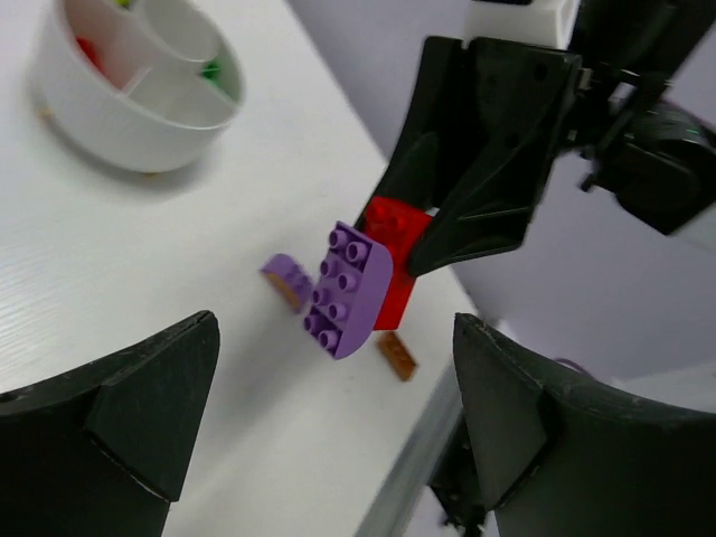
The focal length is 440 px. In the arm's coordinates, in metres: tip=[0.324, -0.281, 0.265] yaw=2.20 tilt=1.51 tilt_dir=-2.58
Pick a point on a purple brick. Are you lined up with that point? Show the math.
Purple brick: at (356, 267)
Where the gripper would land if lowered straight down: (84, 442)
Error right in the picture ~ 0.028 m
Error up in the picture ~ 0.044 m
Picture right, in the arm's axes = (cos(yaw), sin(yaw)) = (cos(2.20), sin(2.20)) = (-0.589, 0.808)
Picture up, in the arm's axes = (-sin(yaw), cos(yaw)) = (-0.808, -0.589)
Move = error right * picture right + error up * picture up = 0.028 * (-0.589, 0.808) + 0.044 * (-0.808, -0.589) = (-0.052, -0.003) m
Goal = tip + move = (0.324, -0.281) + (-0.052, -0.003) = (0.272, -0.284) m
Distance to move = sqrt((-0.052)**2 + (-0.003)**2) = 0.052 m
Lined up (within 0.02 m)? 0.052 >= 0.02, so no
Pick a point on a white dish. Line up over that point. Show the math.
White dish: at (148, 114)
Where the gripper would land if lowered straight down: (84, 442)
Error right in the picture ~ -0.056 m, after correcting for the viewing angle (in raw pixels, the point is right of the landing spot)
Error up in the picture ~ 0.198 m
Picture right, in the arm's axes = (cos(yaw), sin(yaw)) = (cos(2.20), sin(2.20)) = (-0.589, 0.808)
Picture up, in the arm's axes = (-sin(yaw), cos(yaw)) = (-0.808, -0.589)
Move = error right * picture right + error up * picture up = -0.056 * (-0.589, 0.808) + 0.198 * (-0.808, -0.589) = (-0.127, -0.162) m
Goal = tip + move = (0.324, -0.281) + (-0.127, -0.162) = (0.197, -0.443) m
Distance to move = sqrt((-0.127)**2 + (-0.162)**2) = 0.206 m
Lined up before moving (within 0.02 m)? 0.206 >= 0.02, so no
